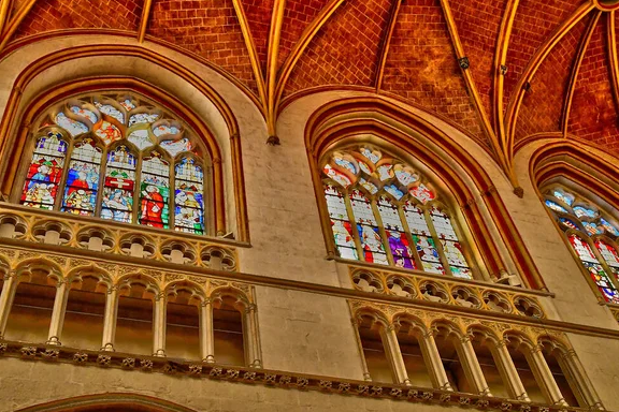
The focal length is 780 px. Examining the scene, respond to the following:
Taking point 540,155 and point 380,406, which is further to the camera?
point 540,155

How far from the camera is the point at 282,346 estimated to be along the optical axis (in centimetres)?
888

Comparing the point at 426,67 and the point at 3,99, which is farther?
the point at 426,67

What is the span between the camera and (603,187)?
16.3 metres

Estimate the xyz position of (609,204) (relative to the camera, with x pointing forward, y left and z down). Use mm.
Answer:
(16047, -6214, -33)

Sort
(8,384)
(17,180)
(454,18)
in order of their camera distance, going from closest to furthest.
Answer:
(8,384), (17,180), (454,18)

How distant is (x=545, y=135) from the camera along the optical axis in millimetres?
16252

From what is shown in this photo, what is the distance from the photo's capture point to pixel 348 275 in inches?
418

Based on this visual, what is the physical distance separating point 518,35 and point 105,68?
831cm

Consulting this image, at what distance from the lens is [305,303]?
31.7ft

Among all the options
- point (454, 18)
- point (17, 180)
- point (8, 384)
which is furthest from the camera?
point (454, 18)

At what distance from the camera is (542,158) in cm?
1582

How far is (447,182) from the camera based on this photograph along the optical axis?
14.5 m

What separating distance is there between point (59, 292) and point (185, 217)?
319 cm

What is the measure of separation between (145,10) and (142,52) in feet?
2.59

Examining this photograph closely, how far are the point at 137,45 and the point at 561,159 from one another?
8.98 metres

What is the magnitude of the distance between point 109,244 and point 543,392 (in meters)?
5.81

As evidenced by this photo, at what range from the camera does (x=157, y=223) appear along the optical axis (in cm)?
1120

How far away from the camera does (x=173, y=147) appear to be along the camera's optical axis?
43.2 ft

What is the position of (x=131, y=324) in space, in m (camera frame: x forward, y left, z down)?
(9.20, 2.11, 1.41)

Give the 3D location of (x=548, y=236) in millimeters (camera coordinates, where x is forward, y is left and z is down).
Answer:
(12960, -3995, 512)

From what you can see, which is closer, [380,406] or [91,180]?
[380,406]

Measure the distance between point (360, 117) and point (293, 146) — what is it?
2.58 meters
